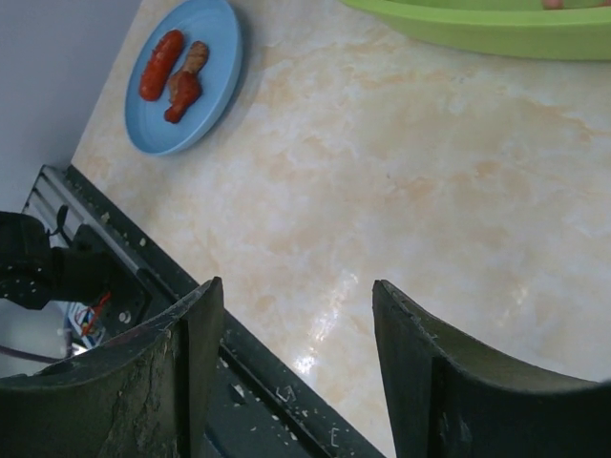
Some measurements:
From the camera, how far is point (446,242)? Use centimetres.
around 29.0 cm
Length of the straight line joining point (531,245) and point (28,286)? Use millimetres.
around 453 mm
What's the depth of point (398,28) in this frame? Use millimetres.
around 299 mm
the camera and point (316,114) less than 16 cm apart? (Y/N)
N
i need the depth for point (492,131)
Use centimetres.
around 28.7 cm
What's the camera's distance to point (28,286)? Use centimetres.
around 41.4 cm
